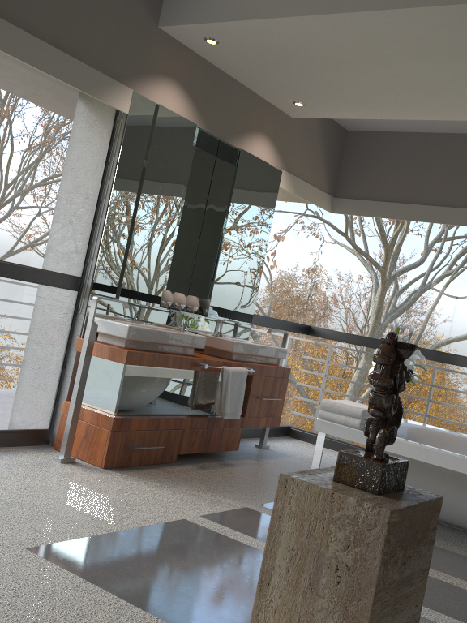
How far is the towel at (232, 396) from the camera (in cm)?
504.0
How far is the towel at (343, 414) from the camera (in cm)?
458.4
